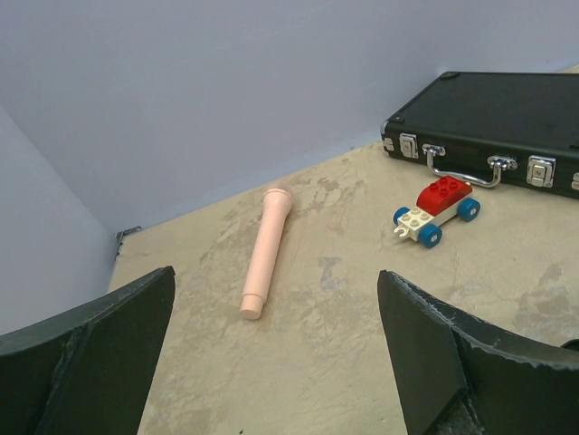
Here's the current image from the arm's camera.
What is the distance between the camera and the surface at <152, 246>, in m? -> 0.624 m
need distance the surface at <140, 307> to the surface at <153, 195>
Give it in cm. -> 61.5 cm
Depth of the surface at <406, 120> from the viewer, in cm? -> 55.2 cm
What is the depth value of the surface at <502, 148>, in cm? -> 43.8 cm
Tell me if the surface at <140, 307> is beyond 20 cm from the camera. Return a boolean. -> false
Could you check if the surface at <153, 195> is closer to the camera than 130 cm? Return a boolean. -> true
